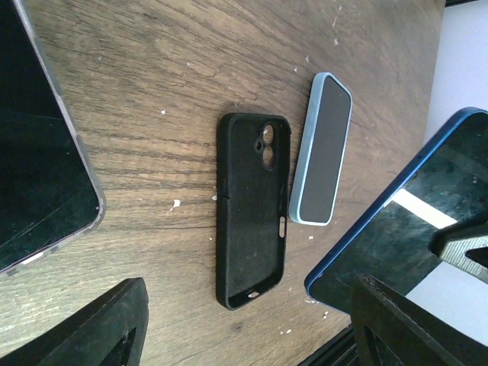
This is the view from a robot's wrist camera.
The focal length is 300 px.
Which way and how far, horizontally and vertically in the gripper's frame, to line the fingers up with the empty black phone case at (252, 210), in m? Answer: 0.003 m to the right, 0.048 m down
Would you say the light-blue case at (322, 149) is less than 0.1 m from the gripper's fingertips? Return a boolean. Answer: false
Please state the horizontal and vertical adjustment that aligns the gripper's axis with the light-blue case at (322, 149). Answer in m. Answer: 0.076 m to the right, 0.022 m down
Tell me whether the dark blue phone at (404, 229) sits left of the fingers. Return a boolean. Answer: false
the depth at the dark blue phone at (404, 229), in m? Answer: 0.182 m
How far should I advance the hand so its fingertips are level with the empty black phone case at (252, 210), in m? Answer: 0.140 m
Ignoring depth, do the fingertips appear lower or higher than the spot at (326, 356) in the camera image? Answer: higher
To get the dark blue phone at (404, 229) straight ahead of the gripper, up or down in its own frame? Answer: down
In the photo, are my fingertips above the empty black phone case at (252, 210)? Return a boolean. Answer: false
